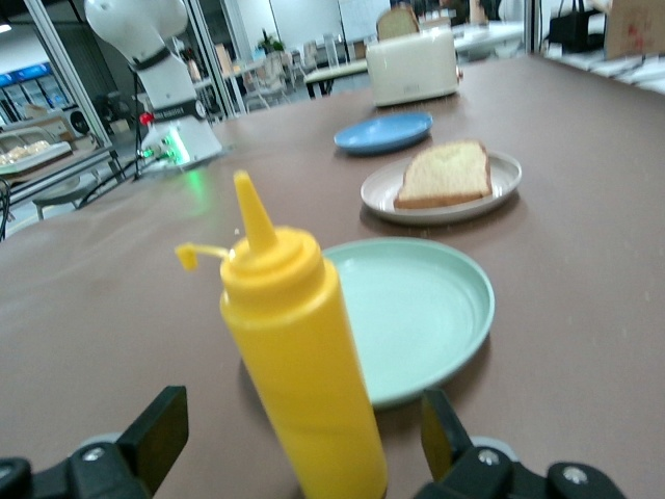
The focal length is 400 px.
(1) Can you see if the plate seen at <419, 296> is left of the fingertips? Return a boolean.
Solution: false
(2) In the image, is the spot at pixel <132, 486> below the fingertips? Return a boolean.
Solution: true
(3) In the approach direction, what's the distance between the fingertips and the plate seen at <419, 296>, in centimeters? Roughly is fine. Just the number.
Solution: 18
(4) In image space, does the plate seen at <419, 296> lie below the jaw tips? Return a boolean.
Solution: false
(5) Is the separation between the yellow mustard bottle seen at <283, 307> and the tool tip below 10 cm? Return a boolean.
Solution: true
